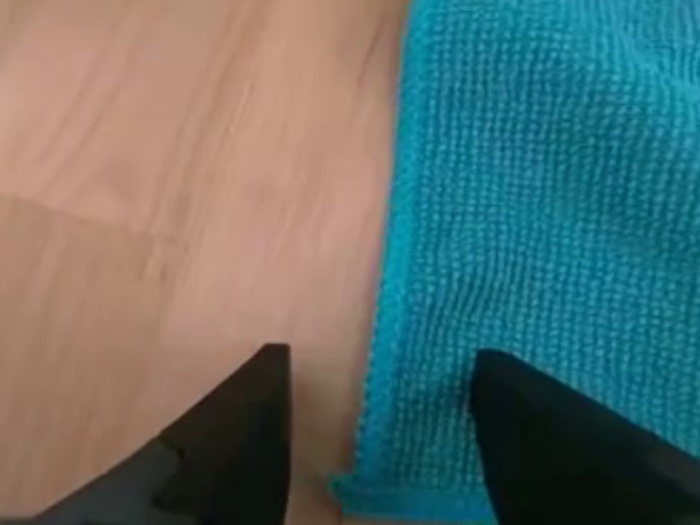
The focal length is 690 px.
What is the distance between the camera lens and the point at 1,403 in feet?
0.326

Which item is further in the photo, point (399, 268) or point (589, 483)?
point (399, 268)

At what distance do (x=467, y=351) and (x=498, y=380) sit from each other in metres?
0.014

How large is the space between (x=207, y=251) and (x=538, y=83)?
61mm

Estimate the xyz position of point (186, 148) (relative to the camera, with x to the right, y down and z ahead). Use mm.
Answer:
(-27, -19, 113)

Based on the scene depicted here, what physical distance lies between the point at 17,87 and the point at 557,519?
0.340 ft

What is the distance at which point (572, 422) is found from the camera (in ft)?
0.267

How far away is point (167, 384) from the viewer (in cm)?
10.3

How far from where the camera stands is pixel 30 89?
11.2 centimetres

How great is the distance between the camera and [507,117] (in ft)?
0.383

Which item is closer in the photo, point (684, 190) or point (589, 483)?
point (589, 483)

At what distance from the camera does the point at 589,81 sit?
0.376 ft

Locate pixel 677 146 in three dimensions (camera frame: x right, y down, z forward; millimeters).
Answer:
(51, -18, 111)

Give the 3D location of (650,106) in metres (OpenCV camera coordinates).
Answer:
(0.048, -0.025, 0.113)

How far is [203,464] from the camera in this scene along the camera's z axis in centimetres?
7.0

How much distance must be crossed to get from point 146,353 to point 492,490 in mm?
54

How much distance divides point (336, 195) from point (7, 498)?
68mm

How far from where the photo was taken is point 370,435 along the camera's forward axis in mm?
103

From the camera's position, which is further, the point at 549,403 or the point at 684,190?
the point at 684,190

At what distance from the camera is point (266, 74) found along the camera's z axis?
4.63 inches
